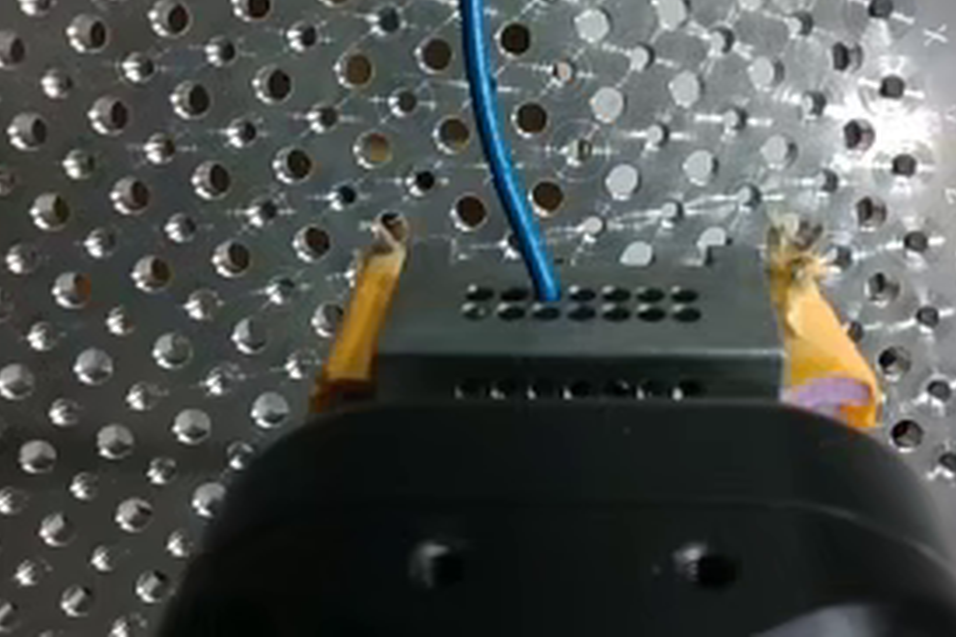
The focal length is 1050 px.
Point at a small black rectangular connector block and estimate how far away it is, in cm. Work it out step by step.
Location: (656, 330)
Edges: (386, 323), (775, 320)
Size in pixels = sqrt((775 - 386)^2 + (323 - 320)^2) = 389 px
Actual size ≈ 4.1 cm
Distance from the camera = focal length * actual size / size in pixels = 1050 * 4.1 / 389 = 11.1 cm
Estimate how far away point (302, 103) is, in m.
0.273
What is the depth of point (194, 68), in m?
0.271
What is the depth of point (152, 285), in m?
0.281
